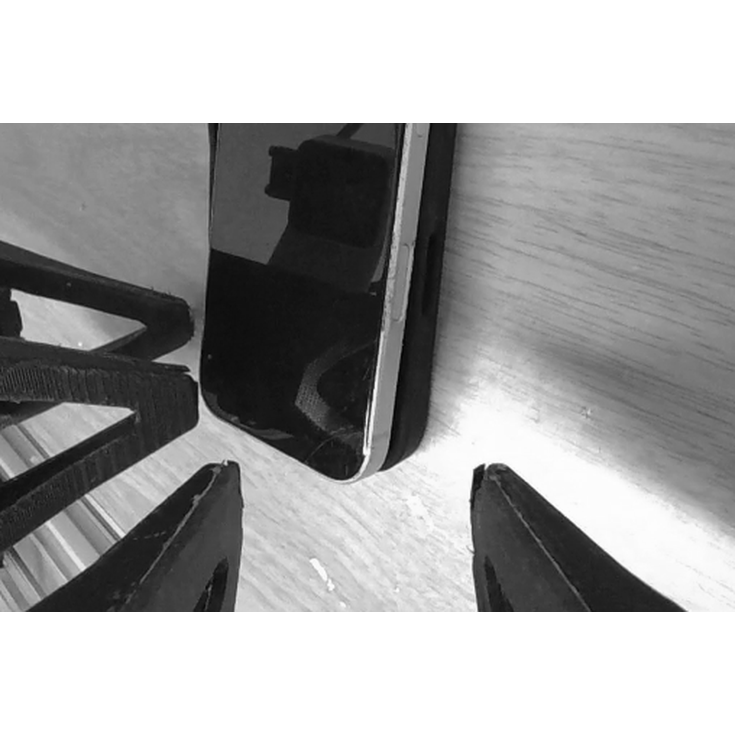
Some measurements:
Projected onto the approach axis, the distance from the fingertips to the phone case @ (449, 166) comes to 6.2 cm.
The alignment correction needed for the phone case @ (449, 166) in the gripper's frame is 2.2 cm right and 4.0 cm up.
